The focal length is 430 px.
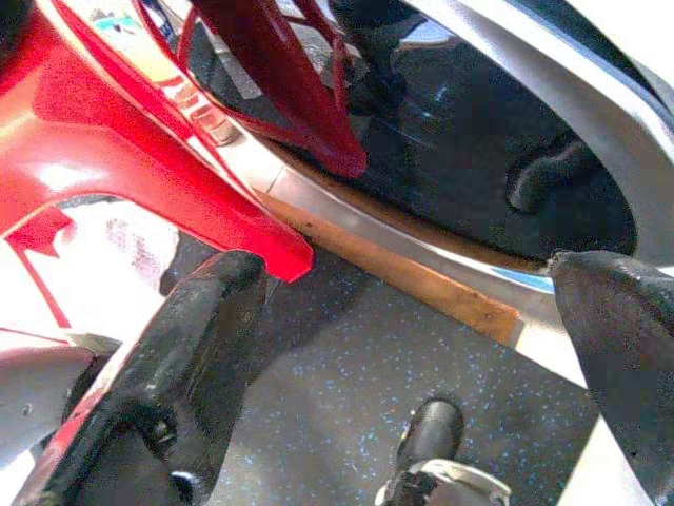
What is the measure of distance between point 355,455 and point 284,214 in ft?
1.334

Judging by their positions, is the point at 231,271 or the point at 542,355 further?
the point at 542,355

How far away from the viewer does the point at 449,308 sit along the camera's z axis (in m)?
0.676

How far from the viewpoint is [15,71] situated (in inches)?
10.08

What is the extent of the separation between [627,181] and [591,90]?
0.066 meters

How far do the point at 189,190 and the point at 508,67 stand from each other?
0.994 ft

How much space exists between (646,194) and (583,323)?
14.6 centimetres

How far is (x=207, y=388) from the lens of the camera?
65mm

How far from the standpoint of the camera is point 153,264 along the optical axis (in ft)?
2.320

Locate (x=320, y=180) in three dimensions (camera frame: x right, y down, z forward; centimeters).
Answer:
(-2.6, -10.0, 62.1)

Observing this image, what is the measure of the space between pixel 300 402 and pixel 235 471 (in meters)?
0.141

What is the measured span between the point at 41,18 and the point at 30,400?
240mm

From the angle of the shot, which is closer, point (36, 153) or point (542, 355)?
point (36, 153)

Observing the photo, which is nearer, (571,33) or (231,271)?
(231,271)

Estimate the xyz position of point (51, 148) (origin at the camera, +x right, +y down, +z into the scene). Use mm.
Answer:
(-188, -66, 274)

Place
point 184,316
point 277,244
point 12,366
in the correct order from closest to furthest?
point 184,316, point 12,366, point 277,244

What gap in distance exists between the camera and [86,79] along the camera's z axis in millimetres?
277

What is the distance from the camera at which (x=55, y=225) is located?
29.38 inches

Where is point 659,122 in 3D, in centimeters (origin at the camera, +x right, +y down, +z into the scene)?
(11.2, -4.4, 14.6)

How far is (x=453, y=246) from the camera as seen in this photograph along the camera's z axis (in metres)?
0.562

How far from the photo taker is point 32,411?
254 millimetres

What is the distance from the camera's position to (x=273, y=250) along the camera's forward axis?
21.59 inches

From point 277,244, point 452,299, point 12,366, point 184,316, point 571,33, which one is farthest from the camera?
point 452,299
